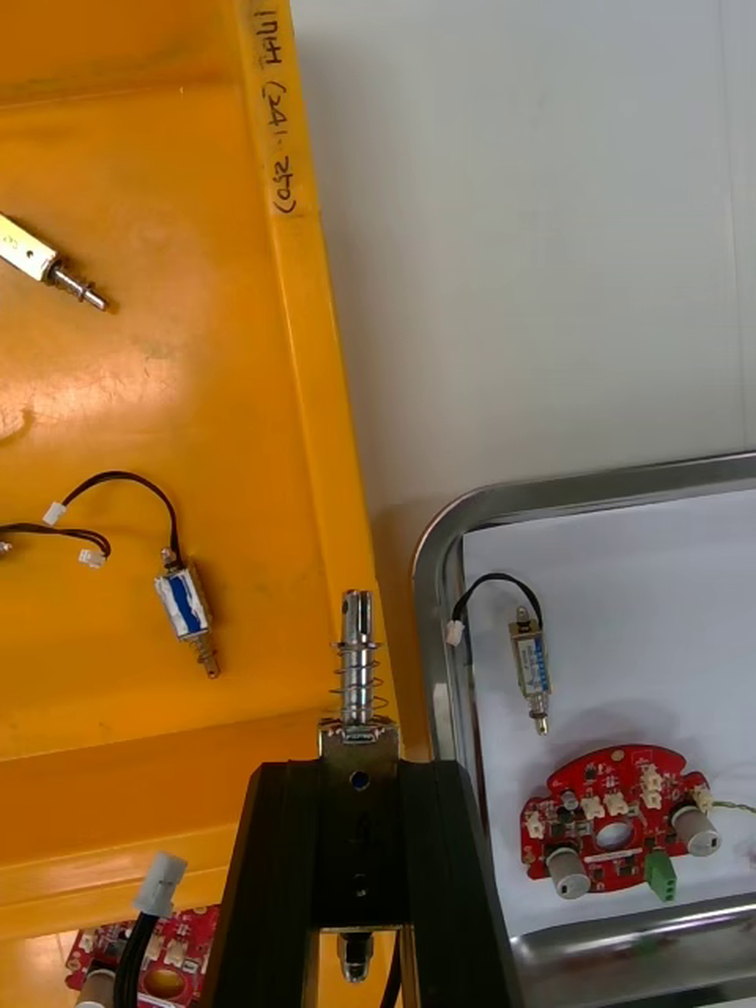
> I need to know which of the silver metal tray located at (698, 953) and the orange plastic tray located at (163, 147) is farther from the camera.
silver metal tray
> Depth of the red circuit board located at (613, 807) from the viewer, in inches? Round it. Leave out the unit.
11
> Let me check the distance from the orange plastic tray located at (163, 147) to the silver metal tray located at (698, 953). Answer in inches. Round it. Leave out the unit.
17
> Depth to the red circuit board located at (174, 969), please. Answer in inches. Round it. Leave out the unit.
11
